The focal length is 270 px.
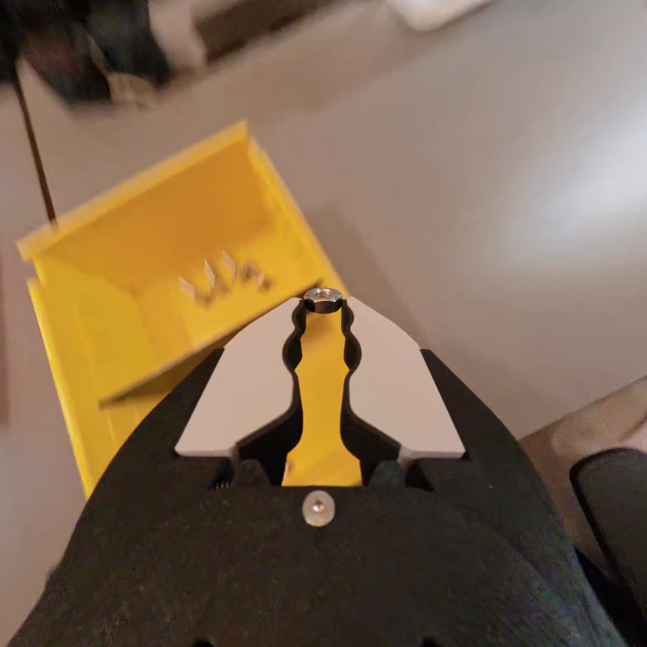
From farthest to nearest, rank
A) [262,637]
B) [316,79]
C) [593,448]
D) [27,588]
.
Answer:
[316,79]
[593,448]
[27,588]
[262,637]

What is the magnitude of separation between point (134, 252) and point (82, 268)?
0.049 meters

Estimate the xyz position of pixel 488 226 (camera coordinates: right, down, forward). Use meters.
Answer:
(0.183, -0.108, 0.302)

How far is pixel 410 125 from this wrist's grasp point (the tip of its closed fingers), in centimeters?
32.5

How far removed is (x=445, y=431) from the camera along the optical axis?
68 millimetres

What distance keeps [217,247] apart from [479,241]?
0.976 ft

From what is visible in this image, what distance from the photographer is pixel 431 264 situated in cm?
29.9

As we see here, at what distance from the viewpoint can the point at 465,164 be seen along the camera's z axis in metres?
0.320

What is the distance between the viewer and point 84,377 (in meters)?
0.217

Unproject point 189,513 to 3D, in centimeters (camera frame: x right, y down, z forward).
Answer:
(-2.4, 3.5, 4.9)

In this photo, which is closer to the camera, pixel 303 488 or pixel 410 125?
pixel 303 488

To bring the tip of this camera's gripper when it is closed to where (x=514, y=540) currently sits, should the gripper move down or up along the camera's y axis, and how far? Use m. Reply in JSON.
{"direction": "down", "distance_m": 0.048}

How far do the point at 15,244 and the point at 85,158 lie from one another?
0.488 ft

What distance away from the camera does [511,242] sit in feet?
0.969

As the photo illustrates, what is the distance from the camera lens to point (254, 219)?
1.027ft

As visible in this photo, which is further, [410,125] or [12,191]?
[12,191]

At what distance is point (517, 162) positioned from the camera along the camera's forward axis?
31.3cm

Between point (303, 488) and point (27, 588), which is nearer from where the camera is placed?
point (303, 488)

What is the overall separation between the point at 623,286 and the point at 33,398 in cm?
65.1

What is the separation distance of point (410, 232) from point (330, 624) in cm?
32.4

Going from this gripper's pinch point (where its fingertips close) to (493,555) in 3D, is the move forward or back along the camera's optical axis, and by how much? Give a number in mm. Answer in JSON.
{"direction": "back", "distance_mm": 100}

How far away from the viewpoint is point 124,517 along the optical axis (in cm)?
5.2

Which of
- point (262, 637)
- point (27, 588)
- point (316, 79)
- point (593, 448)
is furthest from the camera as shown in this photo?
point (316, 79)

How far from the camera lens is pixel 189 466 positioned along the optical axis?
0.199 ft

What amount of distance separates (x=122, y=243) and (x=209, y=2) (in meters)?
0.437

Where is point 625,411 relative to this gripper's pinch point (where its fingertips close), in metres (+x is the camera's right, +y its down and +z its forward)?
(0.367, 0.116, 0.184)

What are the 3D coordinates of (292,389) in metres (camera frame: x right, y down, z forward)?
(-0.009, 0.019, 0.080)
